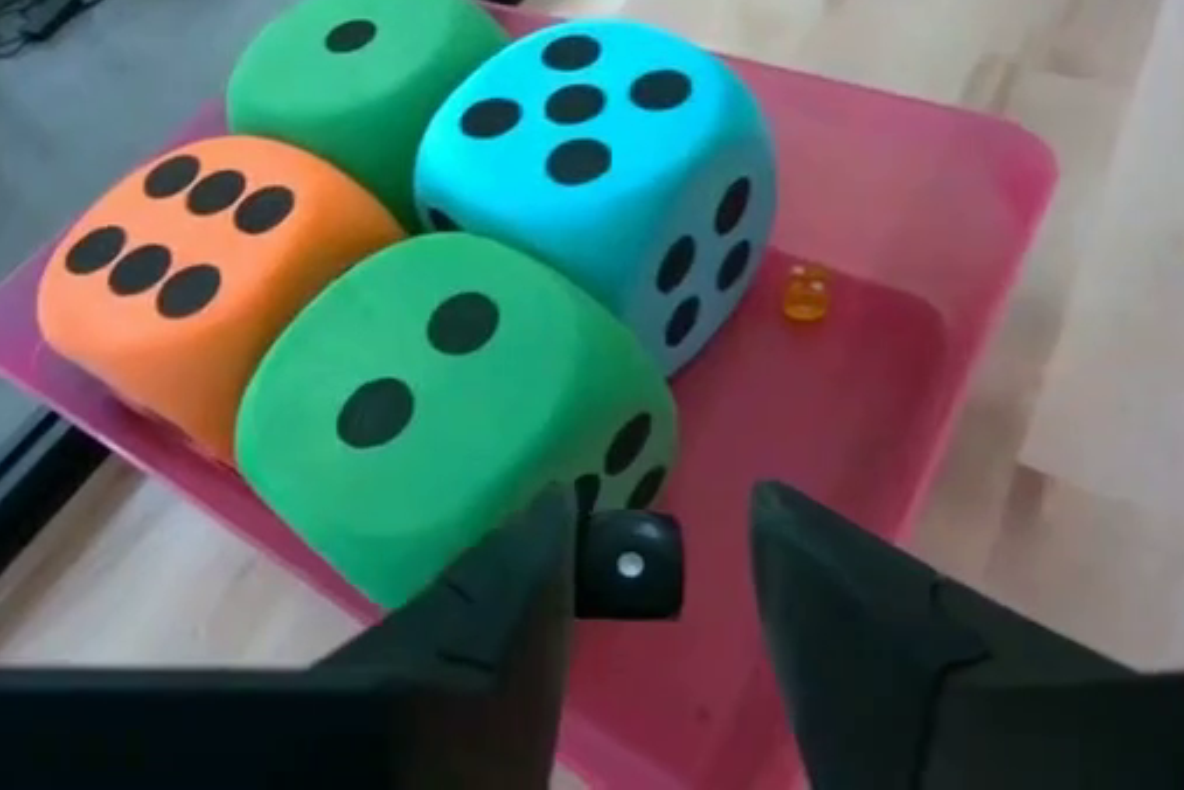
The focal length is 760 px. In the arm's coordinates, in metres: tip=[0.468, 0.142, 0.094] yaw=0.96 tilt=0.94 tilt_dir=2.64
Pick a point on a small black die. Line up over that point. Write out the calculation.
Small black die: at (631, 569)
Where the gripper would land: (704, 675)
Gap right in the image ≈ -0.005 m
Gap up in the image ≈ -0.012 m, after correcting for the viewing angle (in raw pixels, the point is above the landing spot)
Image right, in the arm's axes = (cos(yaw), sin(yaw)) = (cos(0.96), sin(0.96)) = (0.574, 0.819)
Image up, in the arm's axes = (-sin(yaw), cos(yaw)) = (-0.819, 0.574)
Move = gap right × image right + gap up × image up = -0.005 × (0.574, 0.819) + (-0.012) × (-0.819, 0.574) = (0.007, -0.011) m
New position = tip + move = (0.468, 0.142) + (0.007, -0.011) = (0.475, 0.131) m
Distance to move = √(0.007² + (-0.011)²) = 0.013 m
Lined up to begin with (within 0.02 m)? 0.013 < 0.02, so yes
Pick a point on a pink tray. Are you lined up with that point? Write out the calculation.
Pink tray: at (967, 206)
Where the gripper would land: (704, 675)
Gap right in the image ≈ 0.085 m
Gap up in the image ≈ 0.113 m
Image right, in the arm's axes = (cos(yaw), sin(yaw)) = (cos(0.96), sin(0.96)) = (0.574, 0.819)
Image up, in the arm's axes = (-sin(yaw), cos(yaw)) = (-0.819, 0.574)
Move = gap right × image right + gap up × image up = 0.085 × (0.574, 0.819) + 0.113 × (-0.819, 0.574) = (-0.044, 0.134) m
New position = tip + move = (0.468, 0.142) + (-0.044, 0.134) = (0.424, 0.276) m
Distance to move = √((-0.044)² + 0.134²) = 0.141 m
Lined up (within 0.02 m)? 0.141 ≥ 0.02, so no
